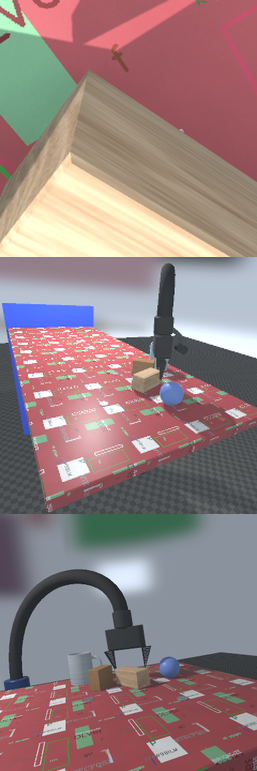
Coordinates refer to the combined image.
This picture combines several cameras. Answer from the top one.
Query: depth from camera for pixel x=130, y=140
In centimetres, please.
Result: It's roughly 10.7 centimetres from the lens.
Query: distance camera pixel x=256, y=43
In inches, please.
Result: Around 4.9 inches.
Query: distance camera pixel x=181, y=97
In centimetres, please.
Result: Somewhere near 13.2 centimetres.
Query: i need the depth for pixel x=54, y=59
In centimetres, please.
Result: Estimated at 12.7 centimetres.
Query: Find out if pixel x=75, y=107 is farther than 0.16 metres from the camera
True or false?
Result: False
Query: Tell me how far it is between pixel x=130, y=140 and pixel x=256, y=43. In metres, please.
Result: About 0.048 metres apart.
